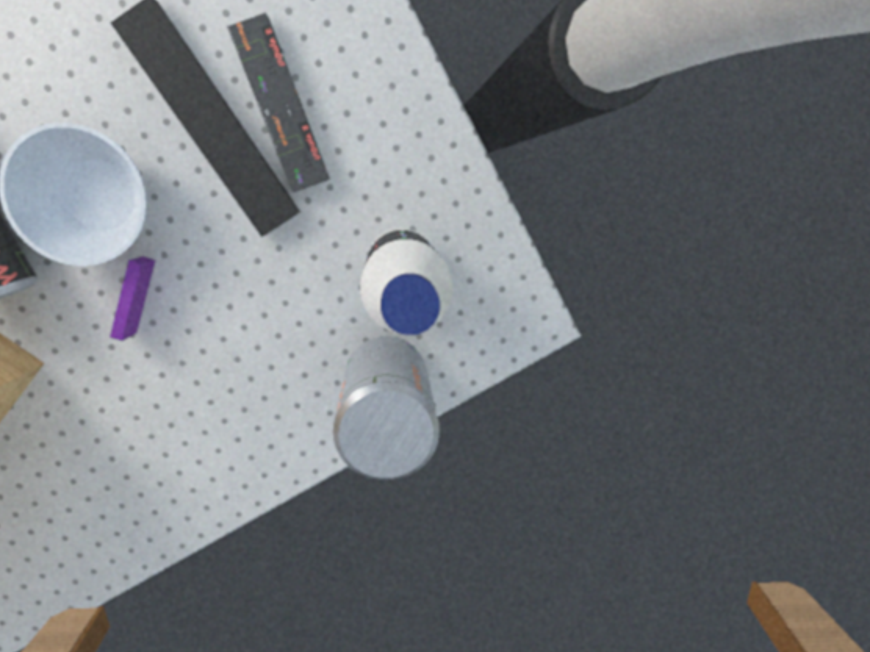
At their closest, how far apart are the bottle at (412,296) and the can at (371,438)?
31 mm.
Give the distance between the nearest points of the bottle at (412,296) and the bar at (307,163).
55 mm.
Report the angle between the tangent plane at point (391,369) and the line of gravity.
0 deg.
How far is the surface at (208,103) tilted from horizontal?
0 deg.
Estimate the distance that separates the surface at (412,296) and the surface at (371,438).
112 mm.
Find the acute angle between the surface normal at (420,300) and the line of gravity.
0 deg.
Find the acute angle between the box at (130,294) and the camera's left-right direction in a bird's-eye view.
70 deg.
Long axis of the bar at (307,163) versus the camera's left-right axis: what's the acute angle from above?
71 deg.
